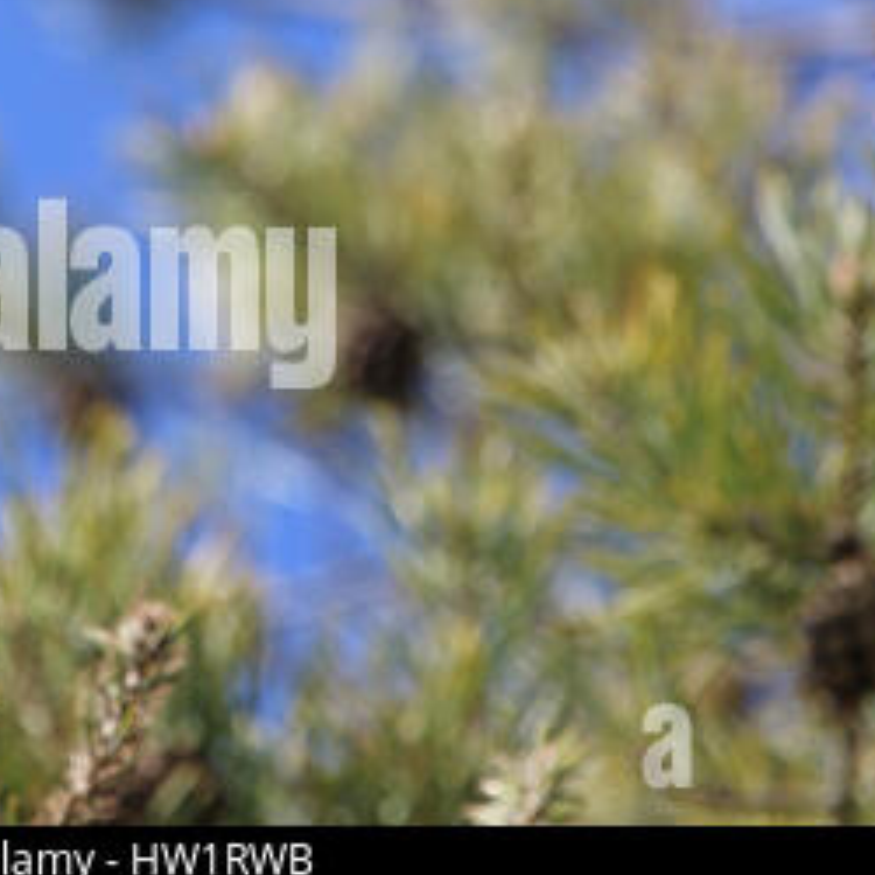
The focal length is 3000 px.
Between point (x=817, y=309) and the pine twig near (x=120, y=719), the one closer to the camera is the pine twig near (x=120, y=719).
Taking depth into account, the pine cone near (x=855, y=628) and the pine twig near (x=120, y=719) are 236mm apart.
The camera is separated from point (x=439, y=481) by 1035mm.
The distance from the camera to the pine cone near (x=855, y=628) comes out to 863mm.
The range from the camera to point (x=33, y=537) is 934mm.
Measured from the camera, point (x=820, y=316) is 907mm away.
